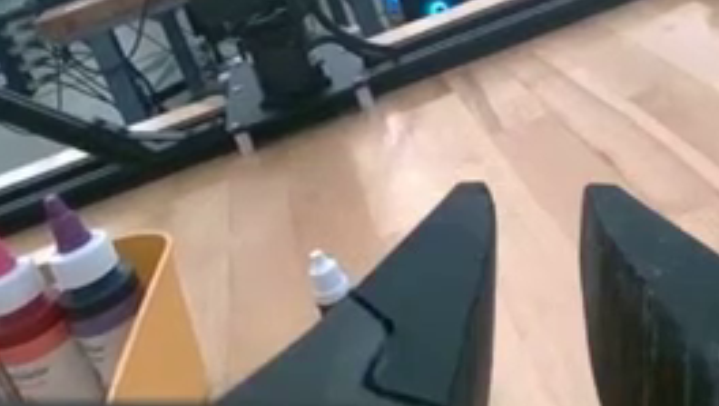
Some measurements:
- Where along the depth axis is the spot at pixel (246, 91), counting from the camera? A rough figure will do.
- Approx. 81 centimeters
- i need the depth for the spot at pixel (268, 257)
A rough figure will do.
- Approx. 57 centimeters
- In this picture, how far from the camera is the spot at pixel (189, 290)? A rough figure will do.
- Approx. 57 centimeters
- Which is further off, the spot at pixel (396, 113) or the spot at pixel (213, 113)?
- The spot at pixel (213, 113)
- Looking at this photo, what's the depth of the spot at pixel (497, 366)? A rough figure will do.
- Approx. 39 centimeters
